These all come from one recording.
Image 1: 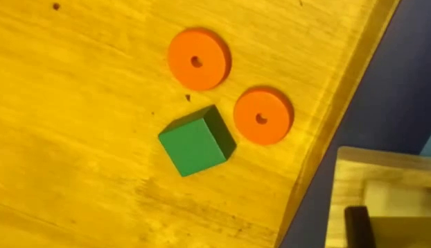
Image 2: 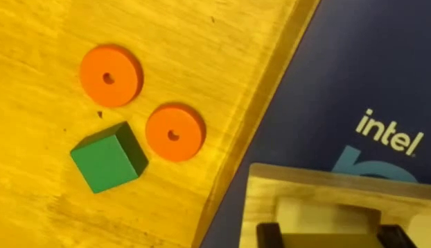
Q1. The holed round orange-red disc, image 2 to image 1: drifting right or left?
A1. right

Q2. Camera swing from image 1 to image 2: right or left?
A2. right

